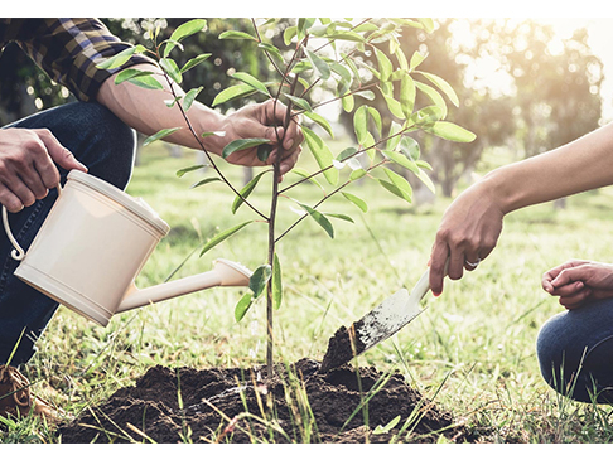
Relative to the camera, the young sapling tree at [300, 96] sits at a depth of 102.1 centimeters.
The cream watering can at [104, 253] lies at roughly 98.2 centimeters from the camera.
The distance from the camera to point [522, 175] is 98.3 centimeters.
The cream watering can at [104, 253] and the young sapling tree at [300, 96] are 26.3 centimeters apart.
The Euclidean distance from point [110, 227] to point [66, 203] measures 5.3 centimeters.
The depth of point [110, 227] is 97.8 centimeters.
